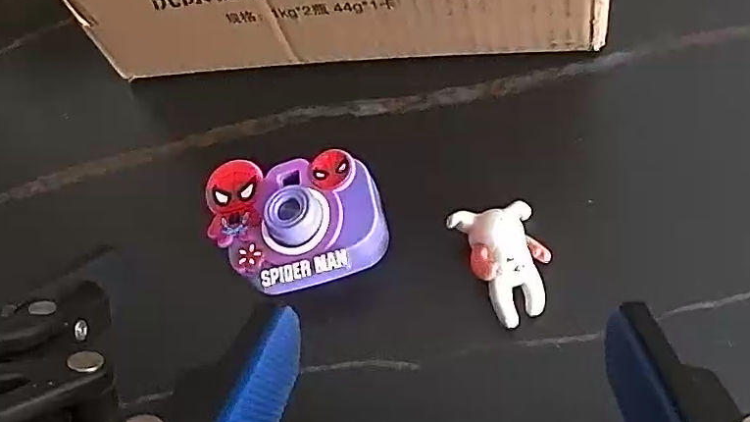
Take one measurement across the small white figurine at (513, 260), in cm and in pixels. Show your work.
True span ≈ 3.7 cm
Edge pixels: (485, 210), (541, 311)
Span in the image = sqrt((541 - 485)^2 + (311 - 210)^2) = 115 px
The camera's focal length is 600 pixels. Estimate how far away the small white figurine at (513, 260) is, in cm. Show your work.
Distance = focal length * true span / span in the image = 600 * 3.7 / 115 = 19.3 cm
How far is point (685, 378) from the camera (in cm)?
8.2
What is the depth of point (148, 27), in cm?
24.1
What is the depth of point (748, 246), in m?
0.185
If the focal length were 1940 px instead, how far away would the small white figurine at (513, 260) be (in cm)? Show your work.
Distance = focal length * true span / span in the image = 1940 * 3.7 / 115 = 62.4 cm
